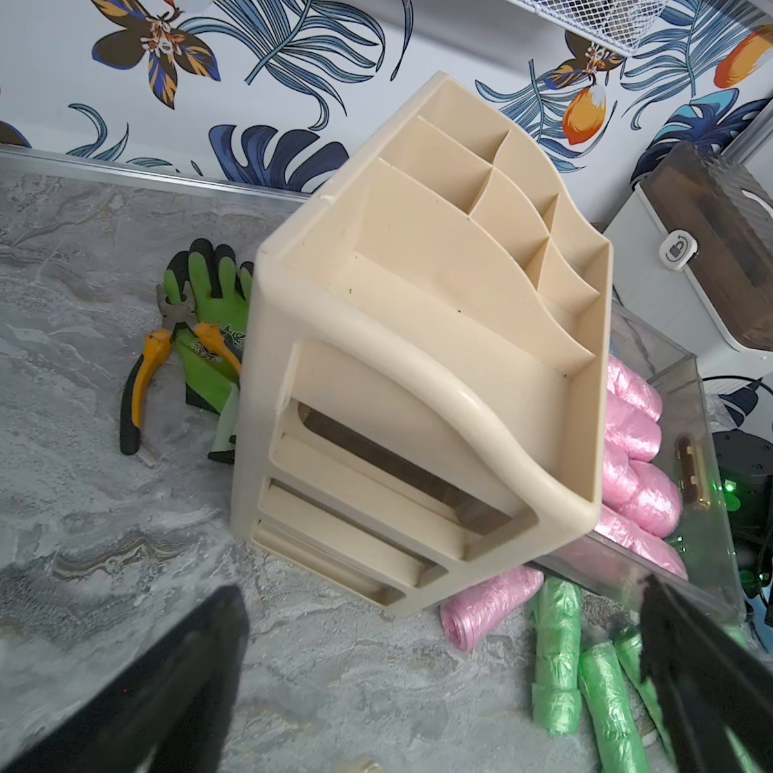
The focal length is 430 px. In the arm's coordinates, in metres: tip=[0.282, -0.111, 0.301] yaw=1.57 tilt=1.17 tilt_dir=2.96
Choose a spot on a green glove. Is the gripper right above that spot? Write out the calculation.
Green glove: pixel (212, 314)
Where the gripper would land: (281, 690)
Error right in the image ≈ -0.130 m
Error up in the image ≈ 0.276 m
Image right, in the arm's axes = (cos(yaw), sin(yaw)) = (cos(1.57), sin(1.57)) = (0.001, 1.000)
Image up, in the arm's axes = (-sin(yaw), cos(yaw)) = (-1.000, 0.001)
Move = error right * image right + error up * image up = -0.130 * (0.001, 1.000) + 0.276 * (-1.000, 0.001) = (-0.276, -0.130) m
Target = tip + move = (0.282, -0.111) + (-0.276, -0.130) = (0.006, -0.241) m
Distance to move = sqrt((-0.276)^2 + (-0.130)^2) = 0.305 m
Lined up (within 0.02 m)? 0.305 >= 0.02, so no
